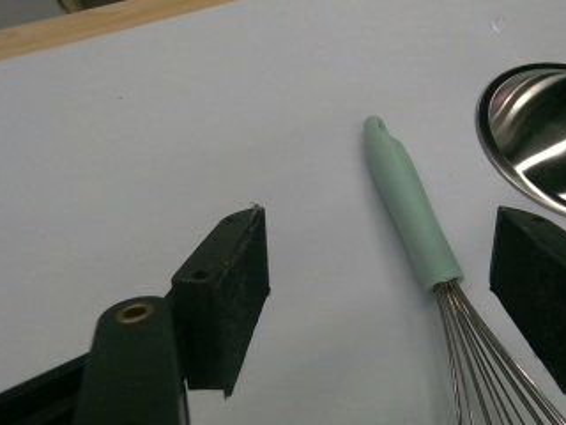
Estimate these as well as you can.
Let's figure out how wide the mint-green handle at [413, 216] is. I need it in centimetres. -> 2.3 cm
